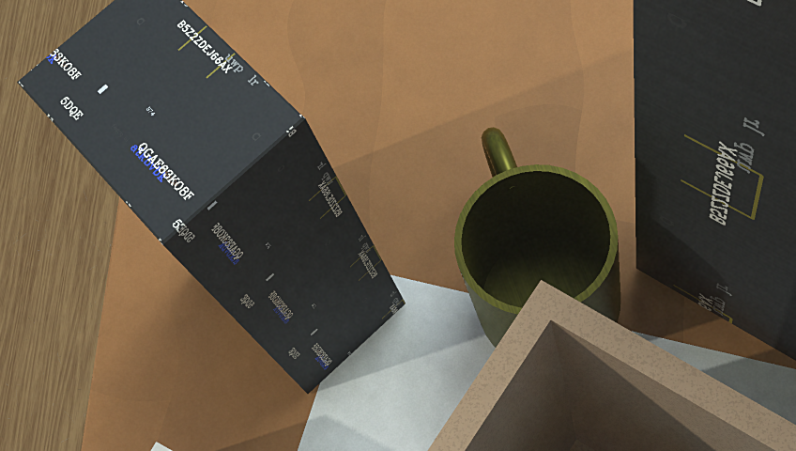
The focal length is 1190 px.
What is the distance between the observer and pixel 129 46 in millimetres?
425

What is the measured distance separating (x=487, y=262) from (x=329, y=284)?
9.1cm

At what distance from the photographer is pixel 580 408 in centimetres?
46.6

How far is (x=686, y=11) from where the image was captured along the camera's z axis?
34.1 centimetres

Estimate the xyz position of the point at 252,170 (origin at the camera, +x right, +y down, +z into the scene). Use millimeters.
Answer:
(-49, -18, 399)

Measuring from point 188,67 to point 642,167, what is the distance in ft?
0.57

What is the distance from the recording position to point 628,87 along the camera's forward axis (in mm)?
594

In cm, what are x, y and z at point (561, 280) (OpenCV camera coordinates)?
(7.7, 2.6, 55.7)

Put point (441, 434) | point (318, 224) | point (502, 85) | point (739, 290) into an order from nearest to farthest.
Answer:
point (441, 434) → point (318, 224) → point (739, 290) → point (502, 85)

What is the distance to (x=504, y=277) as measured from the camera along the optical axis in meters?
0.56

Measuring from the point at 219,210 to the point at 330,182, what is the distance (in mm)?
54

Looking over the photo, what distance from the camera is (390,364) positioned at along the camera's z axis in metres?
0.56

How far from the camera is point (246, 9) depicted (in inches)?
25.85

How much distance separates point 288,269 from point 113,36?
11.0cm

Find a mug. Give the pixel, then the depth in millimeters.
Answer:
(535, 240), 567 millimeters

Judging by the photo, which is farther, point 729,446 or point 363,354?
point 363,354

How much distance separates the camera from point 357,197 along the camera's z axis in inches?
23.56

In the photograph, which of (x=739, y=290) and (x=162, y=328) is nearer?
(x=739, y=290)
